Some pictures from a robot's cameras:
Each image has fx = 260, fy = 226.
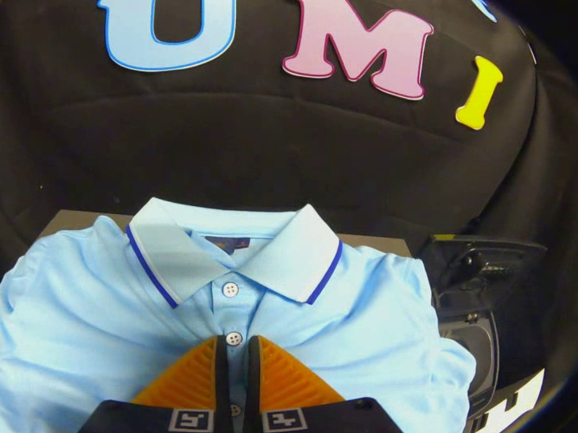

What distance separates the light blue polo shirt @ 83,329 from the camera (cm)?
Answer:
11.5 cm
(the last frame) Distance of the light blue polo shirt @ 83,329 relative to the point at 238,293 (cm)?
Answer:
11.1 cm
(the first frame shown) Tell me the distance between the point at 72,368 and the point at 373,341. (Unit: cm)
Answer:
19.2 cm
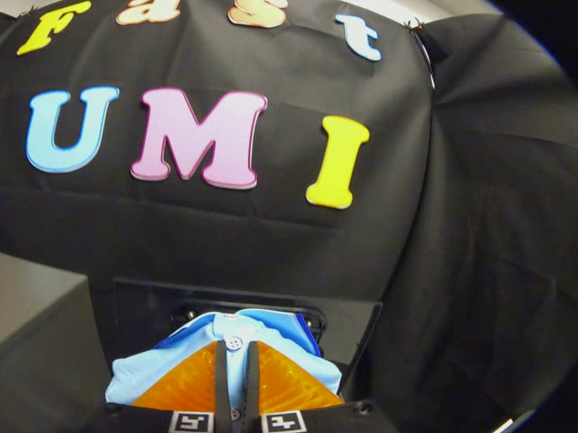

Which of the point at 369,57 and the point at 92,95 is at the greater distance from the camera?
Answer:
the point at 369,57
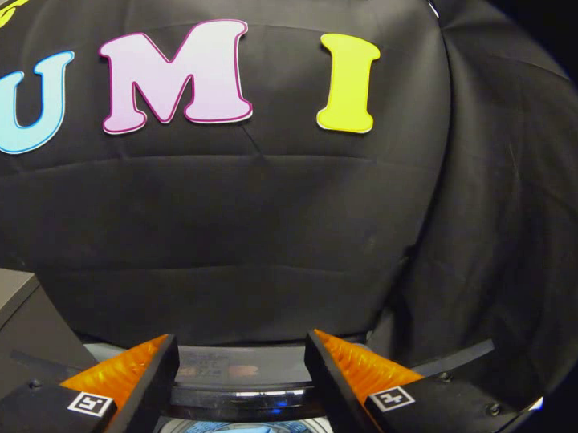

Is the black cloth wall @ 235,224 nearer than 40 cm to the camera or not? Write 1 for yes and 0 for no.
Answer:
0
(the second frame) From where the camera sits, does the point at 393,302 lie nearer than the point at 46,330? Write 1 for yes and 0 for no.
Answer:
0
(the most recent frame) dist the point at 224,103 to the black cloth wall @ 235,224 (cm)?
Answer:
30.9 cm
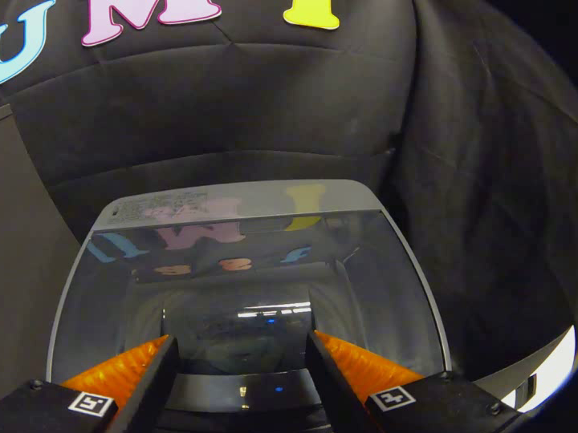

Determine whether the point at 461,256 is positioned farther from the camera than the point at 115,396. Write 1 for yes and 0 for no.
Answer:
1
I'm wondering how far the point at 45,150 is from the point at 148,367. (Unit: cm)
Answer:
71.6 cm
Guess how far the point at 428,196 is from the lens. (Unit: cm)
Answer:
67.8 cm
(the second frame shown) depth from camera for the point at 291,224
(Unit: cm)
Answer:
77.7 cm
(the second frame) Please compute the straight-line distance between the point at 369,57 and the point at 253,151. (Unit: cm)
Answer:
61.2 cm
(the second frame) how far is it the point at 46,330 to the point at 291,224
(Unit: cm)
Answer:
67.7 cm
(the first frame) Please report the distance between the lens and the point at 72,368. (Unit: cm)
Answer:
8.9 cm
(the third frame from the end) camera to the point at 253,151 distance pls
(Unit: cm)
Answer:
71.1 cm
